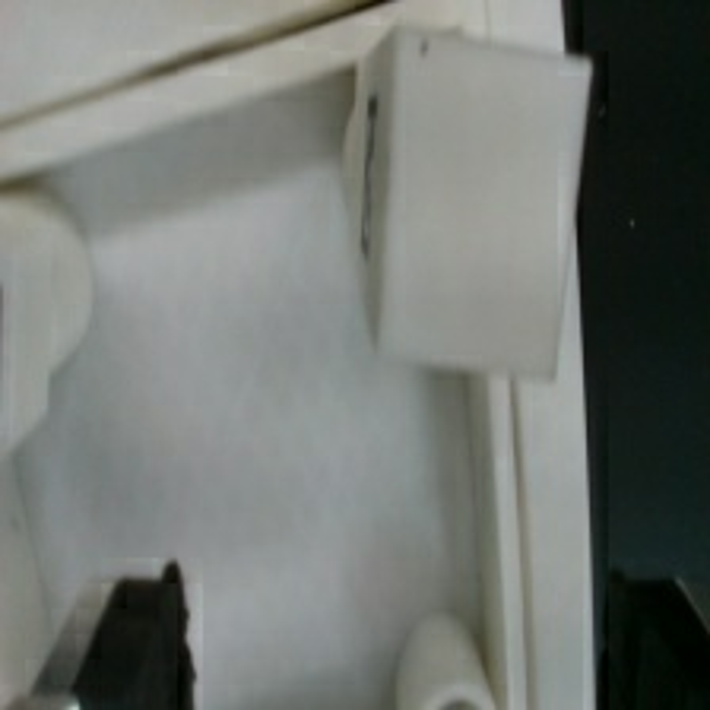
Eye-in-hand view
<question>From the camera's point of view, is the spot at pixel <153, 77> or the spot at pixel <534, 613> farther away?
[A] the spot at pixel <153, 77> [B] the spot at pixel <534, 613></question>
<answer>[B] the spot at pixel <534, 613></answer>
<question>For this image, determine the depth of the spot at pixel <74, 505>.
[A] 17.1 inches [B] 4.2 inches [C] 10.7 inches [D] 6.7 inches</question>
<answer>[D] 6.7 inches</answer>
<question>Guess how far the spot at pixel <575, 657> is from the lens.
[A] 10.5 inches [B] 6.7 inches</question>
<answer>[B] 6.7 inches</answer>
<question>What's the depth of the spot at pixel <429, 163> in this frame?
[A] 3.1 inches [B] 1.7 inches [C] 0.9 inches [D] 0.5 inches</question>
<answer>[A] 3.1 inches</answer>
